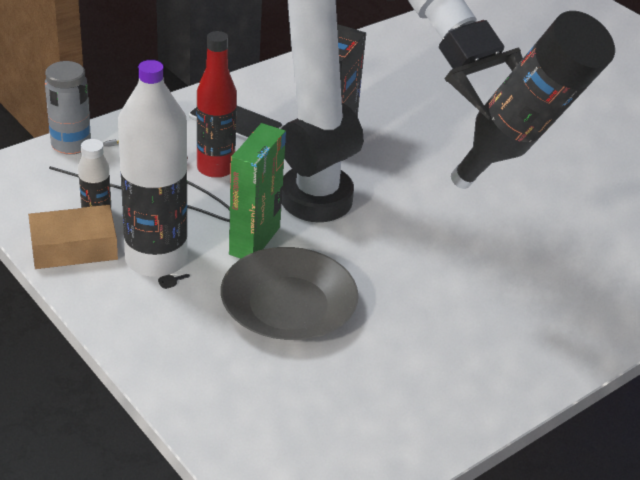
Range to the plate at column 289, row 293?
1.60 m.
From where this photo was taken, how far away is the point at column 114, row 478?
2.38 m.
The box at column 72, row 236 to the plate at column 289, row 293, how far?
0.31 m.
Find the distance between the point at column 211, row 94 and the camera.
1.71 m.
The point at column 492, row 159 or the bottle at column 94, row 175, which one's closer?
The point at column 492, row 159.
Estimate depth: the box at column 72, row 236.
1.61 m.
